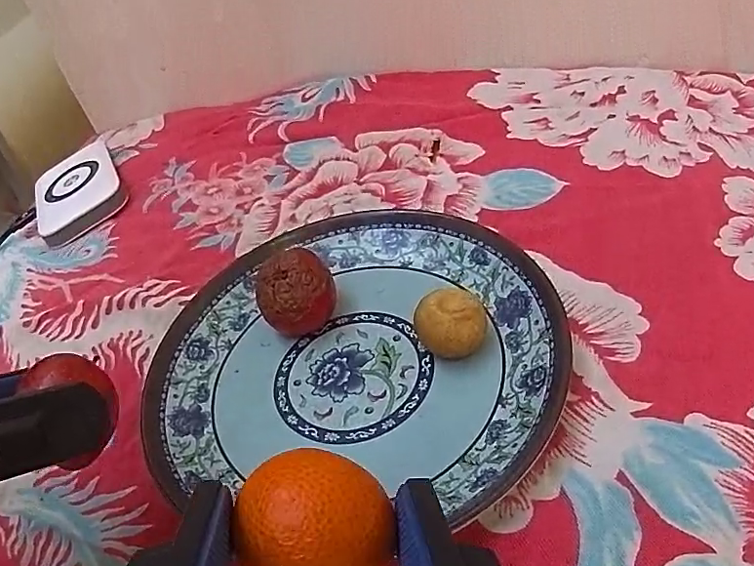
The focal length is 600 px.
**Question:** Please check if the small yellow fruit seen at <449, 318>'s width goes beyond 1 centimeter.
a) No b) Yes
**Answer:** b

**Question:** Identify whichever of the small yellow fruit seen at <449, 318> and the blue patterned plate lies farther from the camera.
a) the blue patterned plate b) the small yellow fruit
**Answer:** a

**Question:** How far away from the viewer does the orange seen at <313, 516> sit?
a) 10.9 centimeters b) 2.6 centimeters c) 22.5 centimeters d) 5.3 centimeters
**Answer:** a

